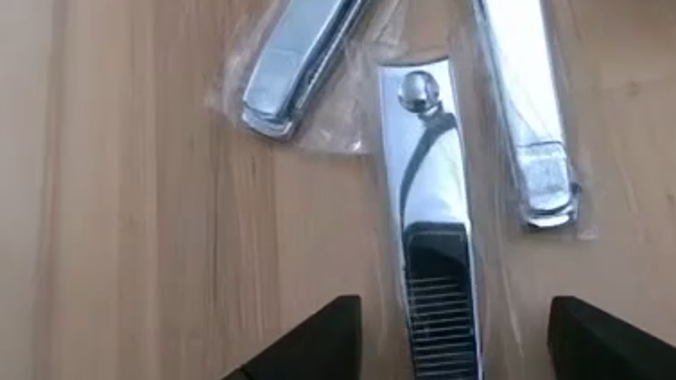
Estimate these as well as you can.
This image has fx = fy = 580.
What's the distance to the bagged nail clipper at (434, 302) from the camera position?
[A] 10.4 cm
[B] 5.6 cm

[A]

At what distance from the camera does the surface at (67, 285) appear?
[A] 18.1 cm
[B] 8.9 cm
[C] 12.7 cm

[C]

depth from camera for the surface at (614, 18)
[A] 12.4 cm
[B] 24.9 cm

[A]

